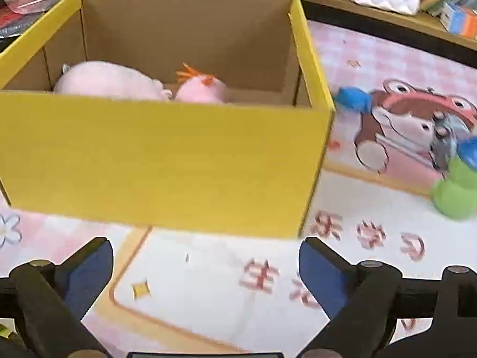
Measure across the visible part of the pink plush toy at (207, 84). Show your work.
Actual size ≈ 4.5 cm
Endpoints: (179, 82), (226, 86)
Size in the image = √((226 − 179)² + (86 − 82)²) = 47 px
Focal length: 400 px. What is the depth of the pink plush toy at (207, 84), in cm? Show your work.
Distance from the camera = focal length × actual size ÷ size in the image = 400 × 4.5 ÷ 47 = 38.3 cm
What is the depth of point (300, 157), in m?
0.24
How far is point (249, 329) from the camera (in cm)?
24.2
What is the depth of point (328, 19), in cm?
68.1
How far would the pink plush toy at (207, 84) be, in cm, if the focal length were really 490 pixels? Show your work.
Distance from the camera = focal length × actual size ÷ size in the image = 490 × 4.5 ÷ 47 = 46.9 cm
